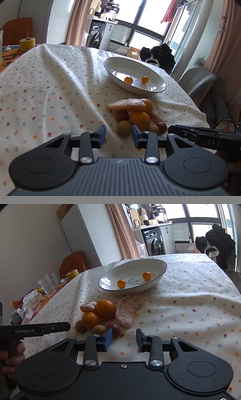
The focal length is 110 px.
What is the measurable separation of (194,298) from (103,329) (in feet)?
0.605

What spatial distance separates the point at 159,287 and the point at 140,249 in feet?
4.346

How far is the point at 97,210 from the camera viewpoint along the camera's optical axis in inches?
33.85

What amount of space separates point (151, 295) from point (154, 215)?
2838 mm

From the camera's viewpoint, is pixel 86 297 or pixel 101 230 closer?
pixel 86 297

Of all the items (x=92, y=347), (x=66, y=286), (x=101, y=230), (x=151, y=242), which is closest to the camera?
(x=92, y=347)

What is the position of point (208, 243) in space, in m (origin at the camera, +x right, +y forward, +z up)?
(0.812, 0.716, 0.574)

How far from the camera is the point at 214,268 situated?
25.5 centimetres

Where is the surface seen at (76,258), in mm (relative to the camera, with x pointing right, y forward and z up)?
(-536, 1129, 520)

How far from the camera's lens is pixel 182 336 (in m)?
0.144

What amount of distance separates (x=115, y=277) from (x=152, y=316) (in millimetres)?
213

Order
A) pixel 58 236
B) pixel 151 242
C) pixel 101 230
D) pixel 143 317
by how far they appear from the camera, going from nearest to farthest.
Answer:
pixel 143 317
pixel 101 230
pixel 58 236
pixel 151 242

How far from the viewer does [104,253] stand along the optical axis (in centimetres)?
107.9

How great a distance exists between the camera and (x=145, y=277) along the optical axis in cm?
30.0

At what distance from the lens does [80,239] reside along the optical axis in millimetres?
1022

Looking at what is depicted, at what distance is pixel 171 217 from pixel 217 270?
2.671 metres

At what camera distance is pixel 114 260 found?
3.909 feet

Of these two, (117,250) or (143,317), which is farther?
(117,250)

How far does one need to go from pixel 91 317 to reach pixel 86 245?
3.583ft

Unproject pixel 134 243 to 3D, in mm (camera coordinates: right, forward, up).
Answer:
(136, 1234, 728)

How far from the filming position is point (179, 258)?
39.6cm

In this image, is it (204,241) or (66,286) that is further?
(204,241)

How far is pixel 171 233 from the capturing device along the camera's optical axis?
200.1 centimetres
